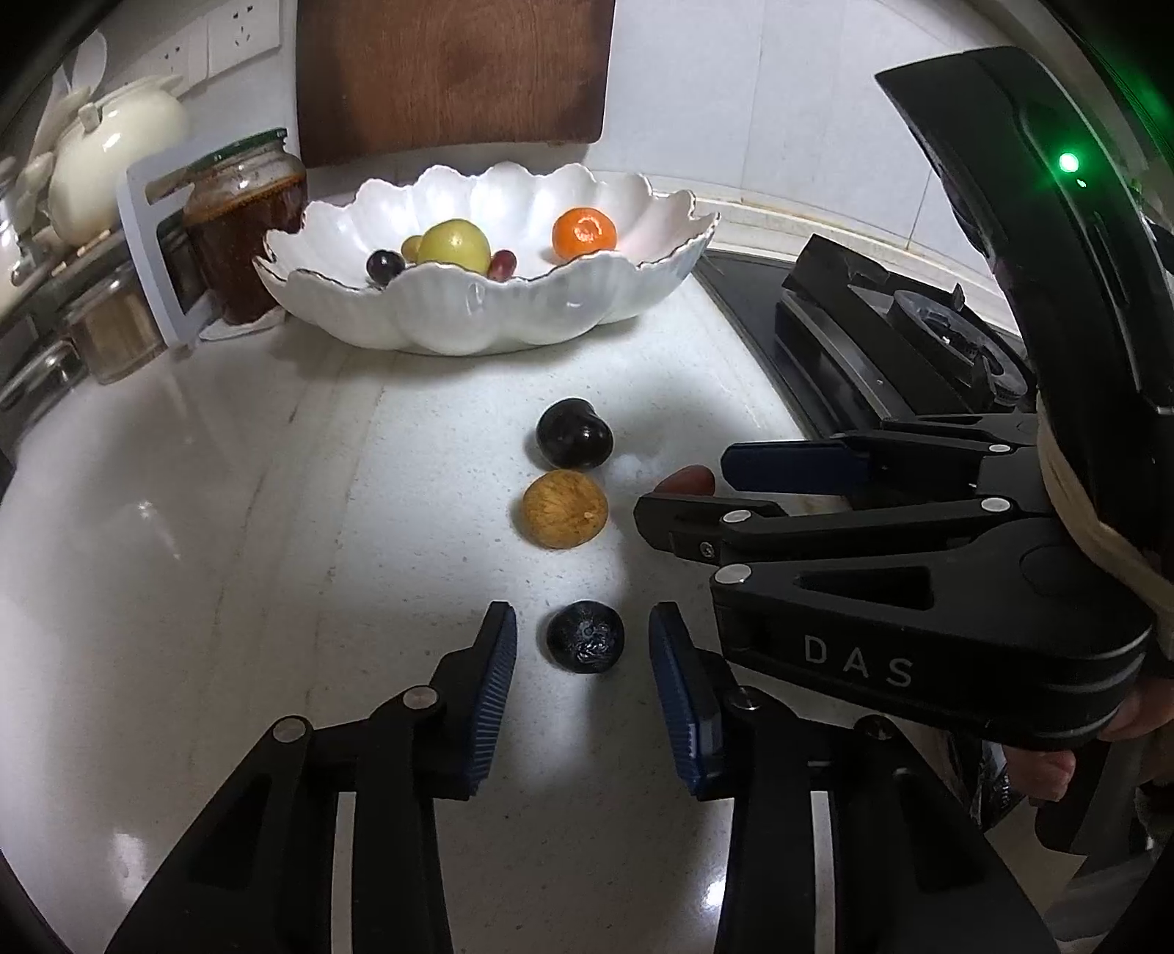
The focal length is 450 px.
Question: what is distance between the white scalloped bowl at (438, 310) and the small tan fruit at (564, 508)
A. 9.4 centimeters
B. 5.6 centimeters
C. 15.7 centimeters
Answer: A

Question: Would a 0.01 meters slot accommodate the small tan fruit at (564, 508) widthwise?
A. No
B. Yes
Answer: A

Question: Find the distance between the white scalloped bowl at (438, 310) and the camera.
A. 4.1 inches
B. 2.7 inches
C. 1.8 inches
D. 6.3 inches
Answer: D

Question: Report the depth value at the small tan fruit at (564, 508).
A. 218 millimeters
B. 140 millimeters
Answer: B

